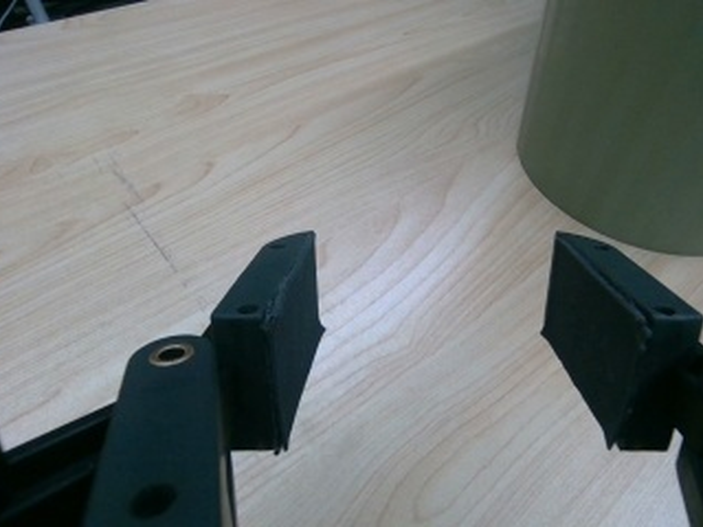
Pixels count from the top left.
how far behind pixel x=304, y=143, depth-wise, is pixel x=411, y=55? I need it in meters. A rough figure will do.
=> 0.08 metres
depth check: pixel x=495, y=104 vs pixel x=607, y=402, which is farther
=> pixel x=495, y=104
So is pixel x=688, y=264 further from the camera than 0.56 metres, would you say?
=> no
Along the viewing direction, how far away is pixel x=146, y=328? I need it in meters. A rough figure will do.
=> 0.22 metres
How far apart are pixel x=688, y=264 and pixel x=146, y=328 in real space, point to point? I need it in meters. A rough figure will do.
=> 0.28 metres
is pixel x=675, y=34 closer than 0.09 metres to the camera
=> no
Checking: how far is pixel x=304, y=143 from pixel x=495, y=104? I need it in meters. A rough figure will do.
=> 0.15 metres
